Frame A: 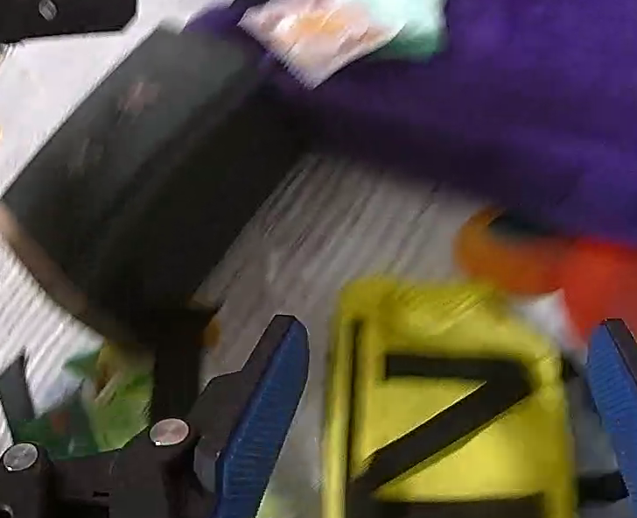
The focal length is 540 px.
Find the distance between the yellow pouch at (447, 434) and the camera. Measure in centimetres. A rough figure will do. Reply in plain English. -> In camera coordinates, the yellow pouch at (447, 434) has a depth of 16 centimetres.
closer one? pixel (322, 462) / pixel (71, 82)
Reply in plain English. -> For pixel (322, 462) versus pixel (71, 82), closer to the camera is pixel (322, 462).
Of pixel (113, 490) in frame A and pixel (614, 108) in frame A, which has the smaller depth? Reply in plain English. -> Pixel (113, 490) in frame A and pixel (614, 108) in frame A differ in depth, and the closer of them is pixel (113, 490) in frame A.
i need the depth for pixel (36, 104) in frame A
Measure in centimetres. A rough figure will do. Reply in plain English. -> From where the picture was taken, pixel (36, 104) in frame A is about 34 centimetres away.
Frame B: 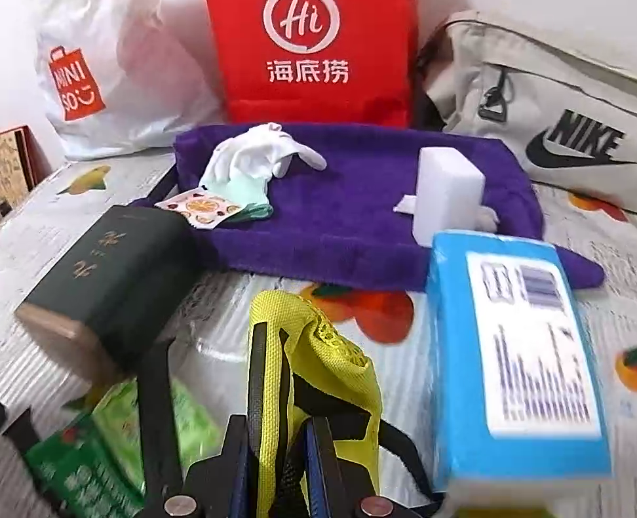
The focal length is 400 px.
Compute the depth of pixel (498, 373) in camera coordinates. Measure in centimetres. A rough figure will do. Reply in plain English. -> Seen from the camera, pixel (498, 373) lies at a depth of 17 centimetres.
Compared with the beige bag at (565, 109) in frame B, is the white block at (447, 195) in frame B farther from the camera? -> no
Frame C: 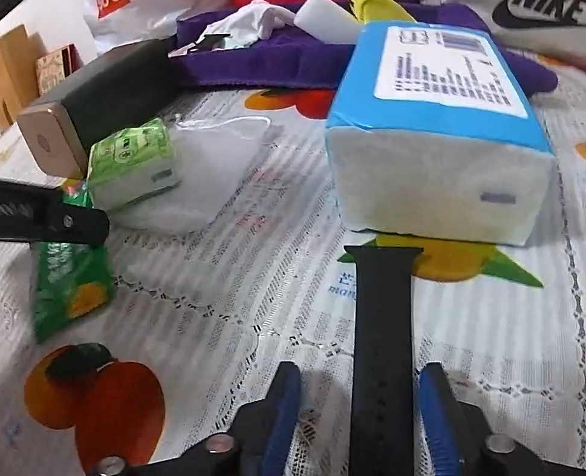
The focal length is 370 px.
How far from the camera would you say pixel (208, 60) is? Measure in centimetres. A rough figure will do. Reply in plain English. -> The distance between the lens and pixel (208, 60) is 29 centimetres.
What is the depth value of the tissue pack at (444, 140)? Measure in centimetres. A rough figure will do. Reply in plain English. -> Relative to the camera, the tissue pack at (444, 140) sits at a depth of 12 centimetres.
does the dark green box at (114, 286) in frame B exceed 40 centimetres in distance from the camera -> no
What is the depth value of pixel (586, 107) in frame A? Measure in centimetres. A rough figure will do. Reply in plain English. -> The camera is separated from pixel (586, 107) in frame A by 21 centimetres.
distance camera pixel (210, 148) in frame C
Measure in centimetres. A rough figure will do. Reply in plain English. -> Seen from the camera, pixel (210, 148) in frame C lies at a depth of 24 centimetres.
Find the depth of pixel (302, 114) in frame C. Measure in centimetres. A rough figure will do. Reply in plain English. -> The depth at pixel (302, 114) in frame C is 25 centimetres.
